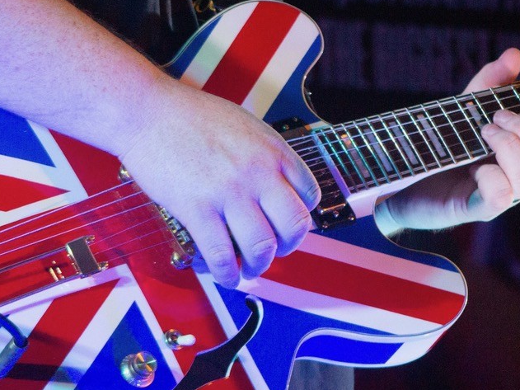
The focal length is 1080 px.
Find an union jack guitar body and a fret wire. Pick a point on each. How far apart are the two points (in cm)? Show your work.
Union jack guitar body: at (100, 286), depth ≈ 75.6 cm
Fret wire: at (383, 148), depth ≈ 89.3 cm
Difference across the image ≈ 23.7 cm
Depth difference = 89.3 - 75.6 = 13.7 cm
Total distance = sqrt(difference across the image^2 + depth difference^2) = sqrt(23.7^2 + 13.7^2) = 27.4 cm
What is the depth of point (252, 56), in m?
0.91
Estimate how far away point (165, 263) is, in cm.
78.5
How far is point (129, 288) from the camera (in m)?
0.77
